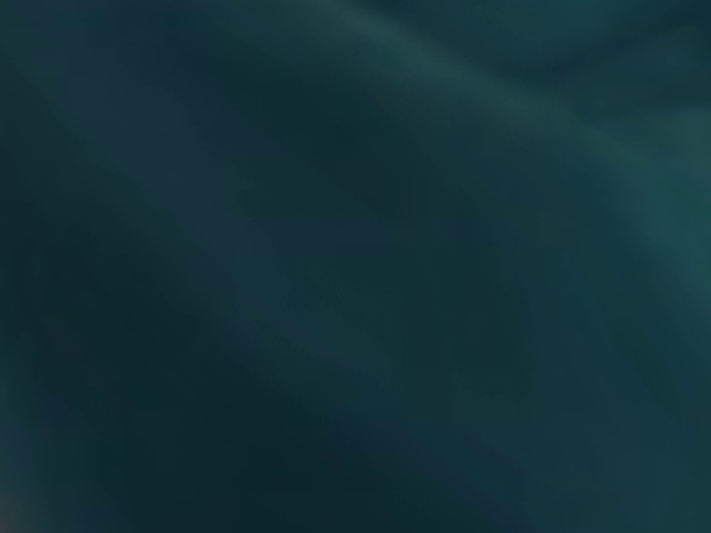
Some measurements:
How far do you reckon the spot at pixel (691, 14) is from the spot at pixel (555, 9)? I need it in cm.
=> 4.4cm
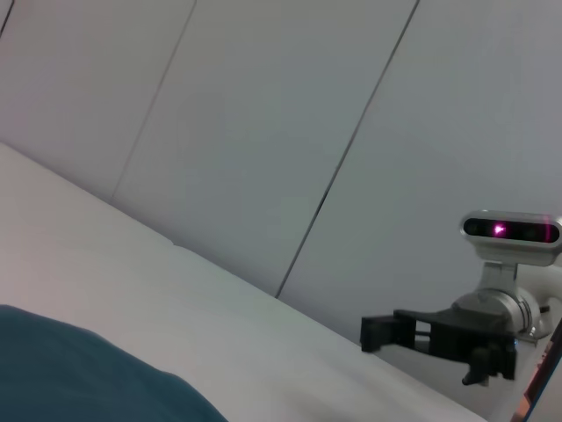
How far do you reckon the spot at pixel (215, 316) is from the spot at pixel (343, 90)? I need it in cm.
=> 45.5cm
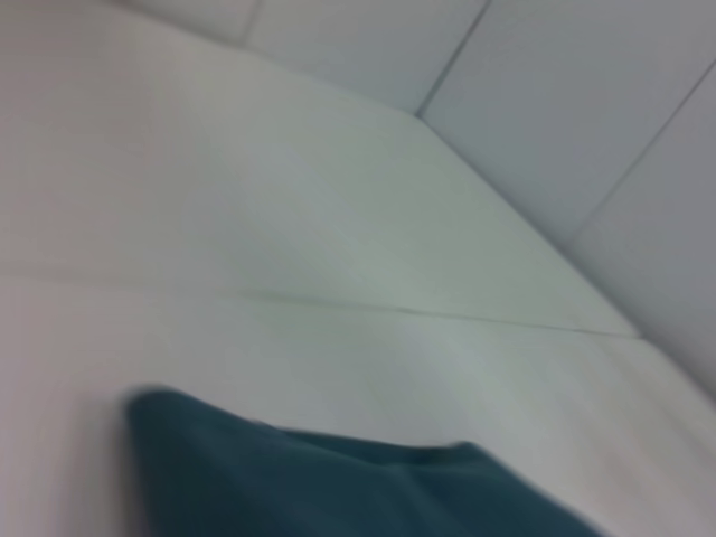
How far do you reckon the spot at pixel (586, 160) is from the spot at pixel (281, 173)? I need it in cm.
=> 54.4cm
